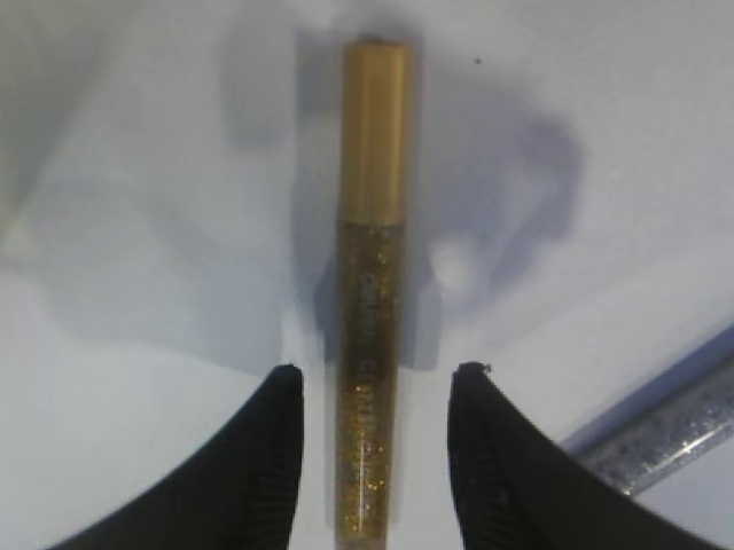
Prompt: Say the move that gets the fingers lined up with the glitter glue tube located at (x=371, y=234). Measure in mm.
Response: 2 millimeters left and 38 millimeters up

